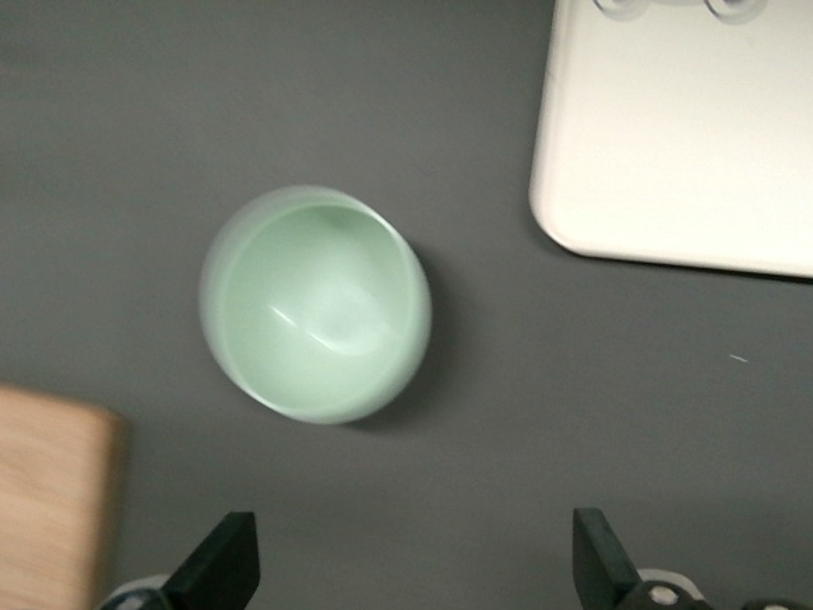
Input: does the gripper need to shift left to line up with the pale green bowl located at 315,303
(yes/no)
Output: yes
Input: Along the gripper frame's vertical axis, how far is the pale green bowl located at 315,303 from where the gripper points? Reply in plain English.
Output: 69 millimeters up.
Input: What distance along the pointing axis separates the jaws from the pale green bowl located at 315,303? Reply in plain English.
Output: Estimated 219 millimeters.
